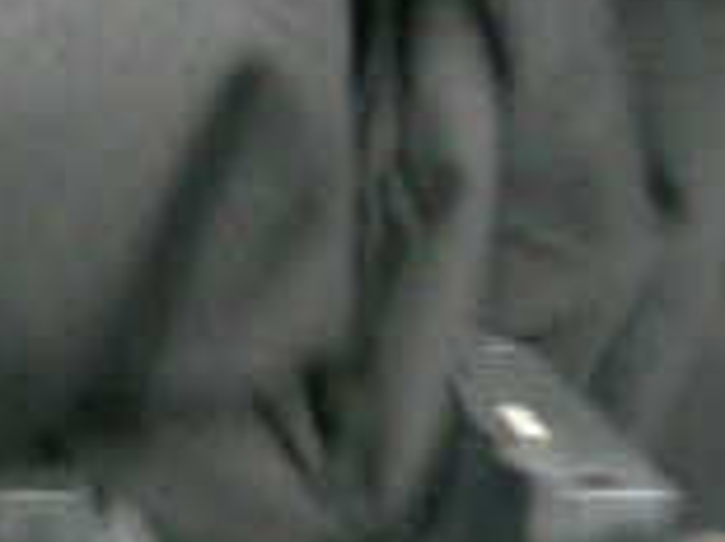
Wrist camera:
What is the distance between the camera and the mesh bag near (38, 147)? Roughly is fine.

This photo doesn't show any mesh bag.

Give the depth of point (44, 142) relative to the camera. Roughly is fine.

7 cm

